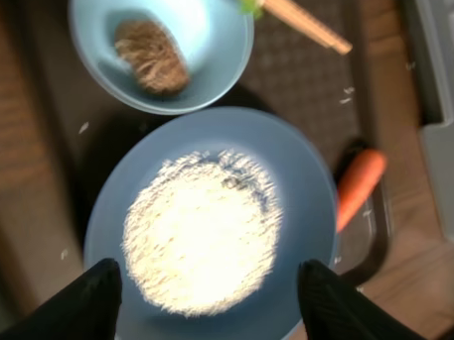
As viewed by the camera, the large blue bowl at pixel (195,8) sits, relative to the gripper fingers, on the left.
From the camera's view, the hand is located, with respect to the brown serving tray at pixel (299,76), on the left.
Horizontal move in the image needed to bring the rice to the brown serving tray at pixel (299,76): right.
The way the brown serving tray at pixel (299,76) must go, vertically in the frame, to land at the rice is down.
